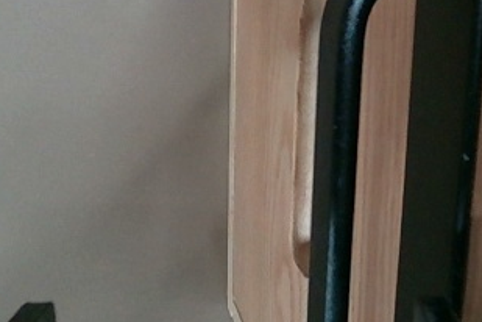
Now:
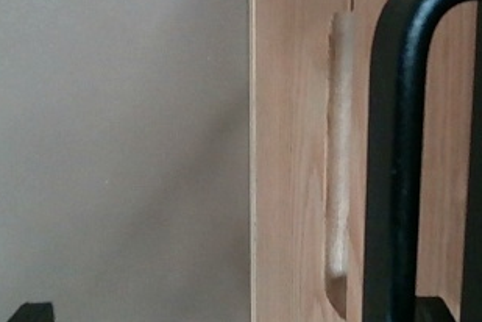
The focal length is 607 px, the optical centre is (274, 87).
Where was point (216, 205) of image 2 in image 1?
[196, 179]
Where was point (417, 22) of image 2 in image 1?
[357, 1]
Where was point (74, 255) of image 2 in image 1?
[60, 223]
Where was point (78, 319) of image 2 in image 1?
[64, 284]
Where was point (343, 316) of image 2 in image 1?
[307, 275]
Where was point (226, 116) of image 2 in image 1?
[208, 95]
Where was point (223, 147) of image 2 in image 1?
[204, 125]
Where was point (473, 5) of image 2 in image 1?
out of view
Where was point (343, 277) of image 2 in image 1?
[308, 239]
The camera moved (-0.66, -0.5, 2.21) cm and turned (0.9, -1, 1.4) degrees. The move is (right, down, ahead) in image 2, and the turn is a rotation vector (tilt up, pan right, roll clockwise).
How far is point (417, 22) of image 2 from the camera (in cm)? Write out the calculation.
Match in image 1: (357, 1)
Lens distortion: small
With the camera's turn undone = (357, 1) rotated by (-0.9, 1, -1.4) degrees = (366, 8)
Disparity in x = 366 - 417 = -51 px
Pixels from centre = 366 - 274 = 92 px
Depth = (focal length · move right - pixels from centre · move ahead) / disparity = (607 · (-0.66) - 92 · 2.21) / (-51) = (-400.62 - 203.32) / (-51) = -603.94 / (-51) = 11.8 cm
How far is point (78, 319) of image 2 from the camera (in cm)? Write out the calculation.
Match in image 1: (64, 284)
Lens distortion: small
With the camera's turn undone = (64, 284) rotated by (-0.9, 1, -1.4) degrees = (80, 298)
Disparity in y = 298 - 319 = -21 px
Pixels from centre = 298 - 87 = 211 px
Depth = (focal length · move down - pixels from centre · move ahead) / disparity = (607 · (-0.5) - 211 · 2.21) / (-21) = (-303.5 - 466.31) / (-21) = -769.81 / (-21) = 36.7 cm
